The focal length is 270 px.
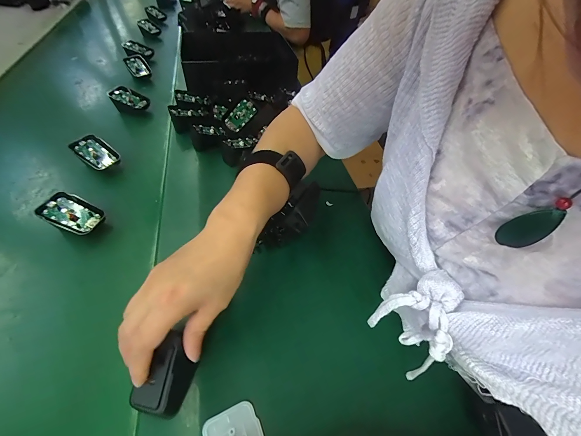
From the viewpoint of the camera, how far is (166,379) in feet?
0.747

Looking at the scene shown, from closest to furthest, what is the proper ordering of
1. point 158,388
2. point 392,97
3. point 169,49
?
1. point 158,388
2. point 392,97
3. point 169,49

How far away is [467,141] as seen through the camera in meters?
0.173

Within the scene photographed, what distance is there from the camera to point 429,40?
0.186 m

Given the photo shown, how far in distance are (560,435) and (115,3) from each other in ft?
4.809

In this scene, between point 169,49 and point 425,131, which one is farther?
point 169,49

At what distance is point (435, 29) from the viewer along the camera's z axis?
0.186 m

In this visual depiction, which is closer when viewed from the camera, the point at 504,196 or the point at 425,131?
the point at 504,196

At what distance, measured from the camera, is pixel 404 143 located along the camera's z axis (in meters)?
0.213

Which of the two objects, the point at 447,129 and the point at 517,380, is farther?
the point at 447,129

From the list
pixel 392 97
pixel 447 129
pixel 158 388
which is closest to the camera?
pixel 447 129

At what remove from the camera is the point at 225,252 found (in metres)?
0.231

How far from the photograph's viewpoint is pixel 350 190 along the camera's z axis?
16.57 inches

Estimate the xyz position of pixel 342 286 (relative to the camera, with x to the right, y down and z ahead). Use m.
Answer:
(0.060, 0.080, 0.316)

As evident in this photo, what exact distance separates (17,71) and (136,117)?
0.341 metres

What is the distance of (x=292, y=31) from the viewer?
874 millimetres

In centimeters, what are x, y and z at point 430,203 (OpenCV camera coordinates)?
(10.2, -1.1, 19.9)

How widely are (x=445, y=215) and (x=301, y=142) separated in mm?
194

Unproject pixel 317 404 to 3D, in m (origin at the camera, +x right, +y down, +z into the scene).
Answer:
(0.025, 0.172, 0.251)

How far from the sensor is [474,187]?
17.6 centimetres

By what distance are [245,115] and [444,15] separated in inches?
14.08

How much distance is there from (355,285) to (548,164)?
0.702 feet

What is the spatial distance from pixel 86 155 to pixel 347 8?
1.351 meters
